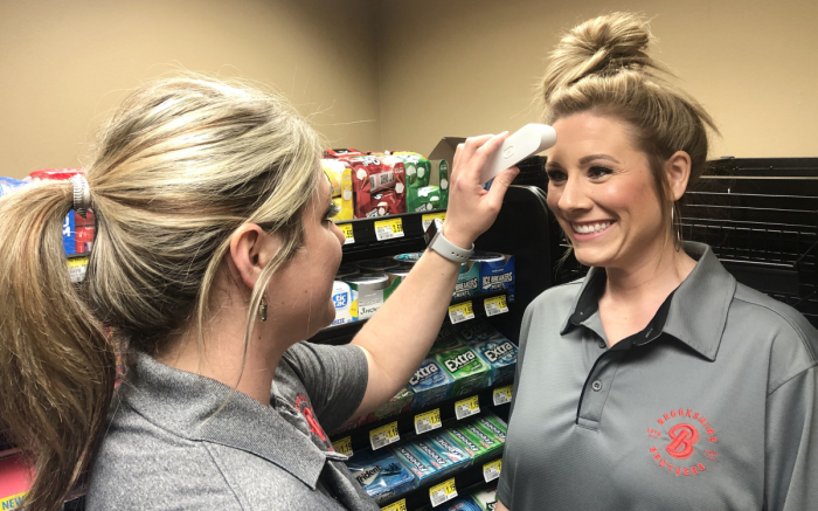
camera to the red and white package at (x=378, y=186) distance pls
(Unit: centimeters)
96.0 cm
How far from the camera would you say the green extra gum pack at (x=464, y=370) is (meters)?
1.065 m
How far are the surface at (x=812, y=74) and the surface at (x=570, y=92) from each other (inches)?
21.5 in
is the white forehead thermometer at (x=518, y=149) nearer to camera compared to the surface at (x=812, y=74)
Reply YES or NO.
YES
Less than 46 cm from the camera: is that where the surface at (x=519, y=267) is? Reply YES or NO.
NO
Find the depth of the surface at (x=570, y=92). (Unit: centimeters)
68.8 cm
